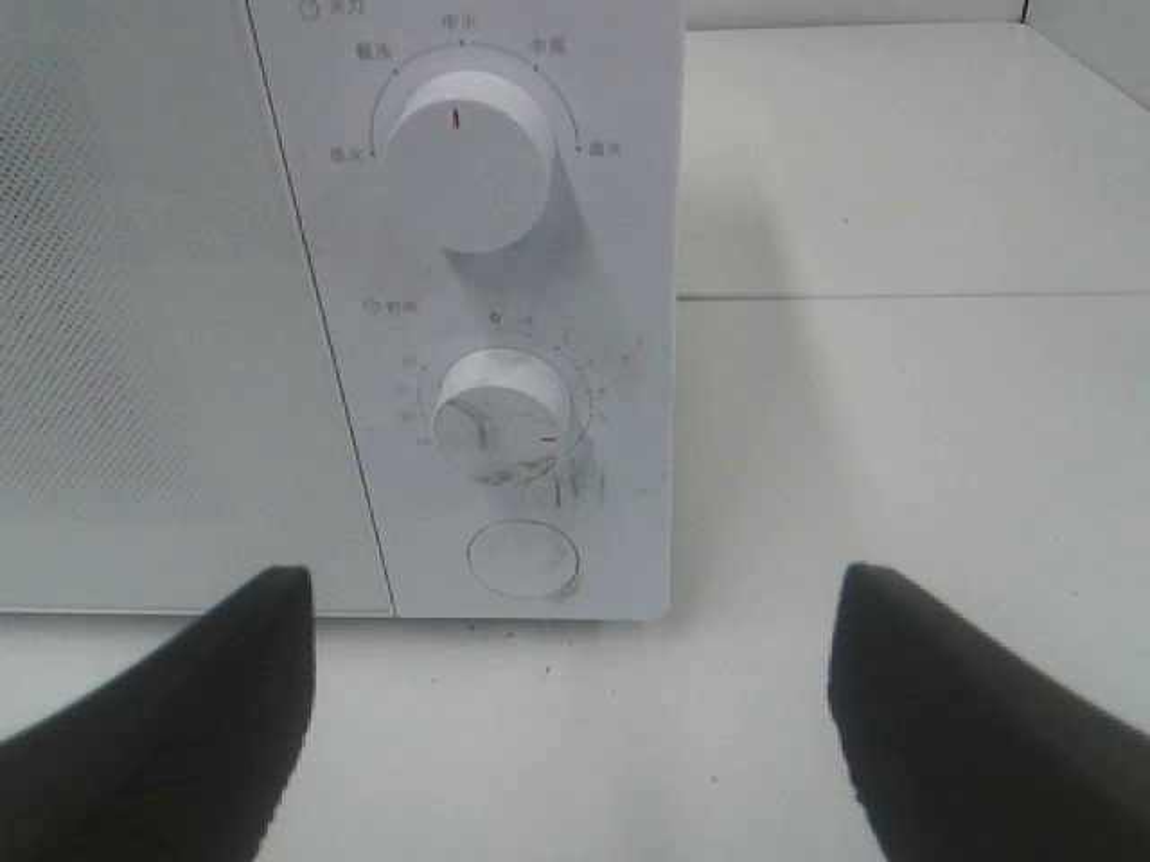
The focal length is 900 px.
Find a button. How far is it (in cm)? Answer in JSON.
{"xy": [523, 559], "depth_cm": 28.8}
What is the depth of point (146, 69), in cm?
20.6
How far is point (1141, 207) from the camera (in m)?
0.592
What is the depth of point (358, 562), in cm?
29.5
